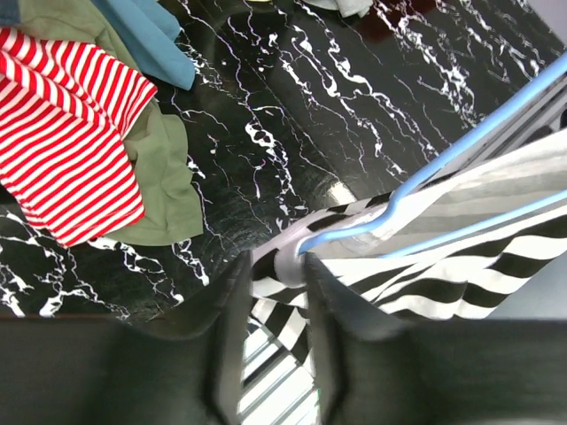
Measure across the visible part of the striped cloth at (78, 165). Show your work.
Physical span ≈ 19.0 cm
Endpoints: (78, 42), (78, 243)
Span in the image = 243 - 42 = 201 px
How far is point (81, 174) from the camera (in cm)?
32.1
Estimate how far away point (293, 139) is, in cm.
44.5
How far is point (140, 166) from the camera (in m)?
0.334
